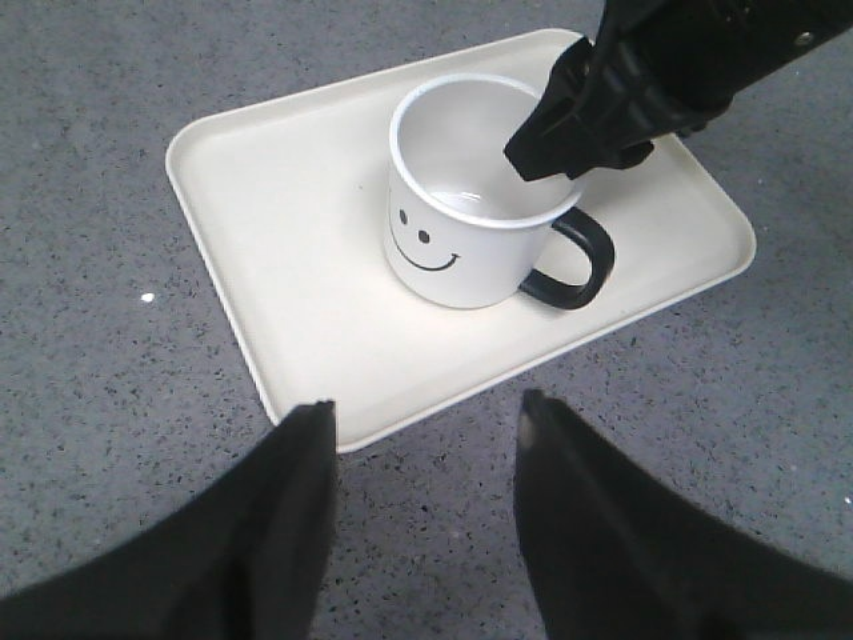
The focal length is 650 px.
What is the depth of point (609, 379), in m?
0.349
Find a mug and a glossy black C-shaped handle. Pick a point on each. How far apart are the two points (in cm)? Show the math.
Mug: at (469, 227), depth ≈ 28.0 cm
Glossy black C-shaped handle: at (576, 226), depth ≈ 29.9 cm
Difference across the image ≈ 5.0 cm
Depth difference = 29.9 − 28.0 = 1.9 cm
Straight-line distance = √(difference across the image² + depth difference²) = √(5.0² + 1.9²) = 5.3 cm
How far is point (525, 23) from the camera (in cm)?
48.7
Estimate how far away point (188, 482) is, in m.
0.297
